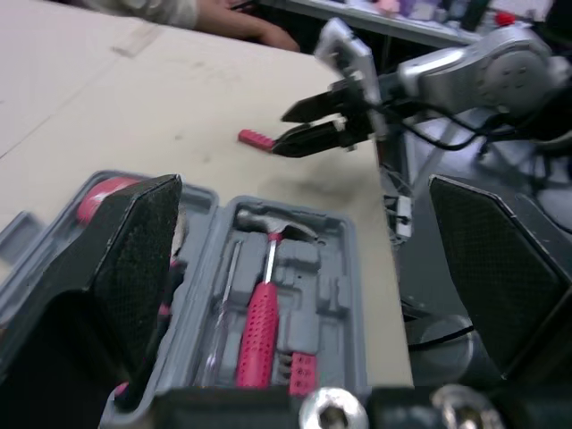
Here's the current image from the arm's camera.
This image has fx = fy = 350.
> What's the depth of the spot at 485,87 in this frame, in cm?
31.6
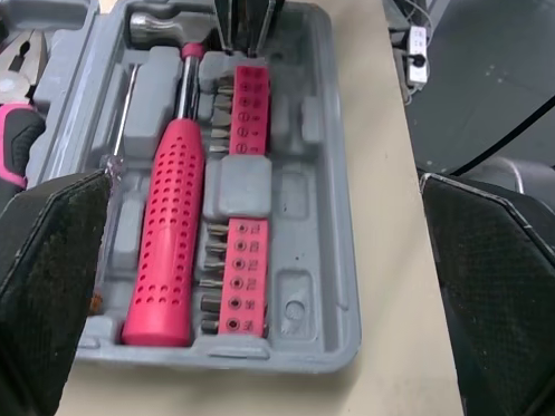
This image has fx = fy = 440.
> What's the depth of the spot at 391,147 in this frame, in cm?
22.6
